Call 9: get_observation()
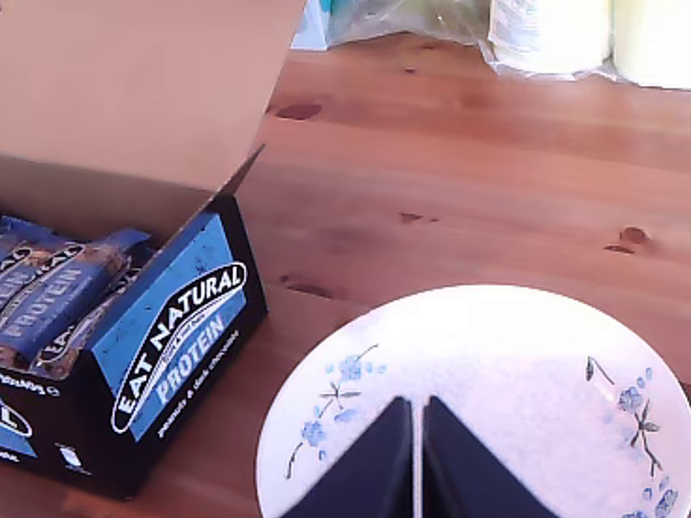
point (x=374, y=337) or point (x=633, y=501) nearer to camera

point (x=633, y=501)

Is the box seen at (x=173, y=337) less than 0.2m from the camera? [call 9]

no

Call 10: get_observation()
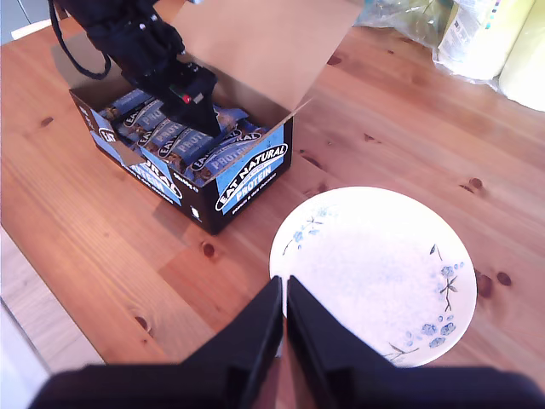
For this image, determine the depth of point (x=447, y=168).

0.496m

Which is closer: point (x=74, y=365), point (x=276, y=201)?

point (x=74, y=365)

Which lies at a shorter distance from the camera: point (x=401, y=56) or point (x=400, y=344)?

point (x=400, y=344)

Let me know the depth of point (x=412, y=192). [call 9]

0.597m

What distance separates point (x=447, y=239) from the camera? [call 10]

0.394m

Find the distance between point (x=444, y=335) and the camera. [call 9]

0.450m

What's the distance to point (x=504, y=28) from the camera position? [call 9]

0.684m

